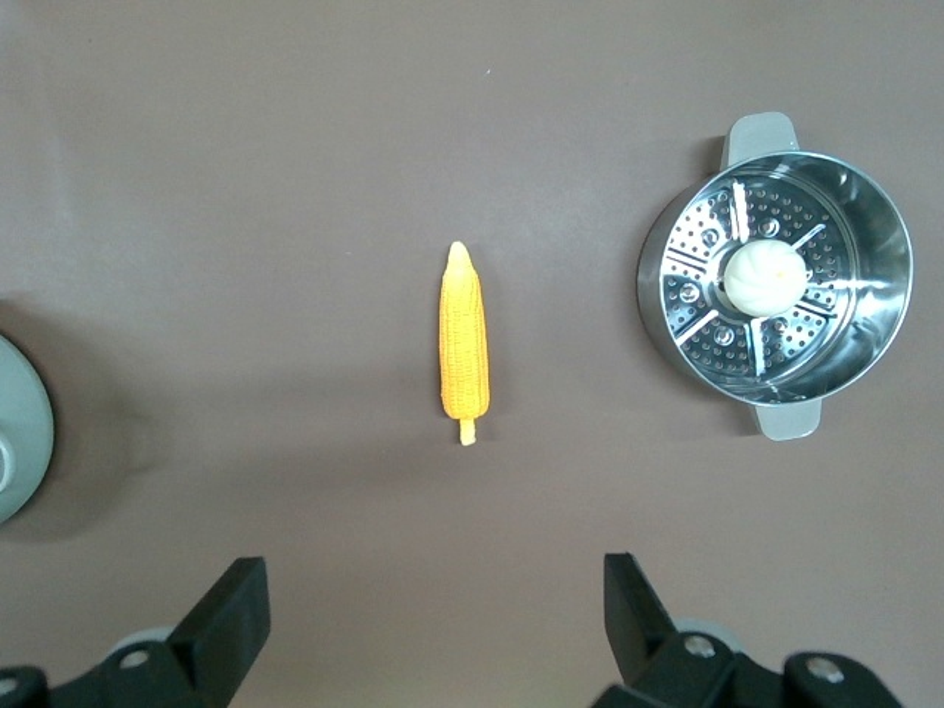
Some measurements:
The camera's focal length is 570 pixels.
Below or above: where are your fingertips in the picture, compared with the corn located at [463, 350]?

Below.

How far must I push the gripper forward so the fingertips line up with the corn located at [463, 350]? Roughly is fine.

Approximately 41 cm.

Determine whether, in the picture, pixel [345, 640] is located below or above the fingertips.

Below.

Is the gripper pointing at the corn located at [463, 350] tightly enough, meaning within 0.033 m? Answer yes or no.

Yes.

